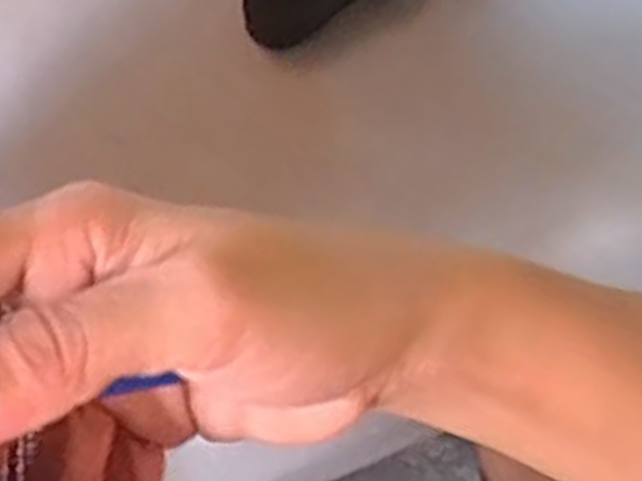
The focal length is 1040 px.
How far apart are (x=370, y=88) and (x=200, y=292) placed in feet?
1.075

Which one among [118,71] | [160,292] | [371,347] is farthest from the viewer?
[118,71]

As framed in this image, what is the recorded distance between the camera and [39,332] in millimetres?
189

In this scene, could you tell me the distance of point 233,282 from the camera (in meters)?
0.198

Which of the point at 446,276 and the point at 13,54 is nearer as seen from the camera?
the point at 446,276

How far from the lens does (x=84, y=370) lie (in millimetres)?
191

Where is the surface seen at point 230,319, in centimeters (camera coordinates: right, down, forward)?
(-1.7, 1.5, 19.6)

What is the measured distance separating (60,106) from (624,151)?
27.3 cm

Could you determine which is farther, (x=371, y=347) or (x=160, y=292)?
(x=371, y=347)

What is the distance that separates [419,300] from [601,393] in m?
0.072

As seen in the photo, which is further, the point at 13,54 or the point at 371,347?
the point at 13,54

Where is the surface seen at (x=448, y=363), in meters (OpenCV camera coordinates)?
(0.030, 0.029, 0.250)

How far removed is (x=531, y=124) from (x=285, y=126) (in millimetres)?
119

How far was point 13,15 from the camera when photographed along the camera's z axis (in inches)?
21.16

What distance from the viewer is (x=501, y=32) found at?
0.519 m

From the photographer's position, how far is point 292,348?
0.205m

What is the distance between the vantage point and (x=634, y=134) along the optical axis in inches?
19.28

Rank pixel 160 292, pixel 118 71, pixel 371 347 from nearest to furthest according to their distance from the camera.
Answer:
pixel 160 292 → pixel 371 347 → pixel 118 71

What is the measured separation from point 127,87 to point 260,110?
0.068 meters

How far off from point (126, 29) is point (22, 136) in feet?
0.253

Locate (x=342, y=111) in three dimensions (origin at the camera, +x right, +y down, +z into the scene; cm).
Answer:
(1.1, -6.3, 50.7)

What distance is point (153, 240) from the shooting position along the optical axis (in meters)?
0.208

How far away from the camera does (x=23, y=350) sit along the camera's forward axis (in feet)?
0.617
